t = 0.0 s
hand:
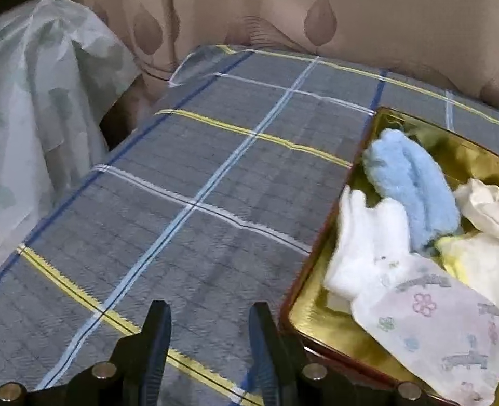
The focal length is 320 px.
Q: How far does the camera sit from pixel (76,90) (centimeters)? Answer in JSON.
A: {"value_cm": 59.8}
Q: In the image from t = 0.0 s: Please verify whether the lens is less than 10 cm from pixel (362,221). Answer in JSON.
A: {"value": false}
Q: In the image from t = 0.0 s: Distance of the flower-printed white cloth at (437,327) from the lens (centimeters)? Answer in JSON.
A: {"value_cm": 13.6}
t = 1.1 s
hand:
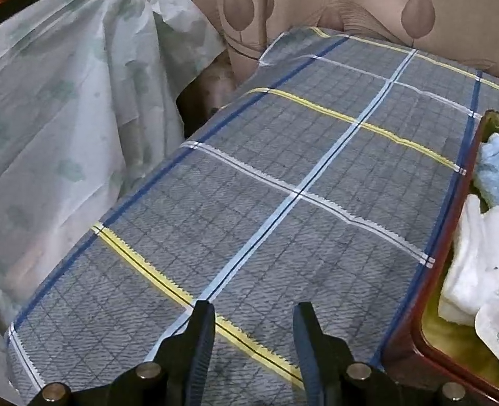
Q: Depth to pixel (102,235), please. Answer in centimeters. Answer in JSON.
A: {"value_cm": 22.2}
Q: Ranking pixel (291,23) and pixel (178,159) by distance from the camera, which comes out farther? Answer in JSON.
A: {"value": "pixel (291,23)"}
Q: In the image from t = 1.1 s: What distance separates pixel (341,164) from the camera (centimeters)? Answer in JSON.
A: {"value_cm": 24.9}
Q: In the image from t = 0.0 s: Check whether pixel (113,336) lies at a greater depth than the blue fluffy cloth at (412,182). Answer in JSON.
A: {"value": false}
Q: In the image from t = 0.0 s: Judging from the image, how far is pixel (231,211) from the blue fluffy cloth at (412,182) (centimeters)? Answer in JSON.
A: {"value_cm": 14.7}
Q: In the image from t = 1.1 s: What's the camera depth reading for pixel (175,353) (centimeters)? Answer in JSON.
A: {"value_cm": 8.5}
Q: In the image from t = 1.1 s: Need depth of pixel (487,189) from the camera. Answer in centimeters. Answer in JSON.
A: {"value_cm": 19.7}
